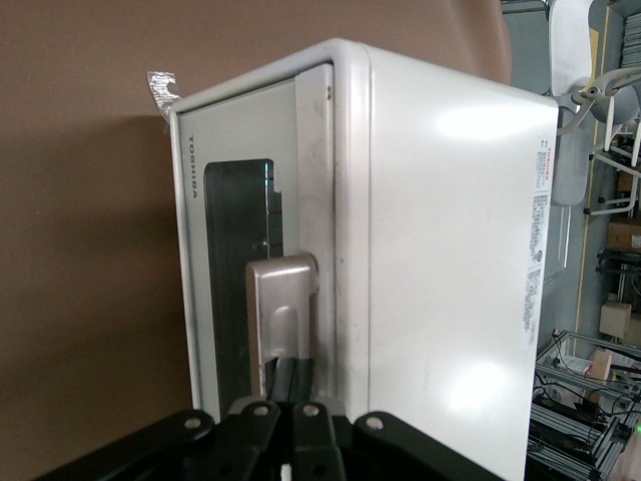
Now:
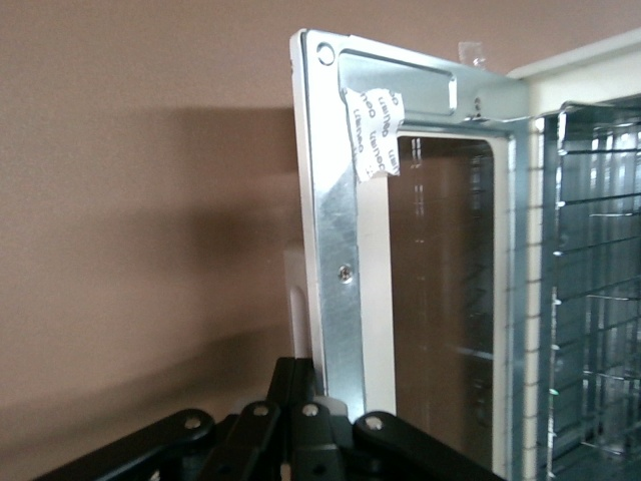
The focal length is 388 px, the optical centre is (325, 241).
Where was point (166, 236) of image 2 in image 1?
out of view
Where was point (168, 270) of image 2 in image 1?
out of view
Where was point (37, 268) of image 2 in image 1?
out of view
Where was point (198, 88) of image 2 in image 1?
out of view
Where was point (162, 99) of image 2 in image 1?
out of view
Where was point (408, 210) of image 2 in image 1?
[87, 220]
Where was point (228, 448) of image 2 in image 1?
on the gripper
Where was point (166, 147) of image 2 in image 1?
out of view
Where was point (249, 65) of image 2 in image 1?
out of view
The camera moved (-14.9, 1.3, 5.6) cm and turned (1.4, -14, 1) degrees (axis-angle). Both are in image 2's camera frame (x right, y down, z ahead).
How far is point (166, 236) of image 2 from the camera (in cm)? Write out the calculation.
In image 1: out of view, so can't triangulate
Estimated depth ≈ 17.8 cm
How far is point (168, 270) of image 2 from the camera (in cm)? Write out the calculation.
In image 1: out of view, so can't triangulate
Estimated depth ≈ 18.0 cm
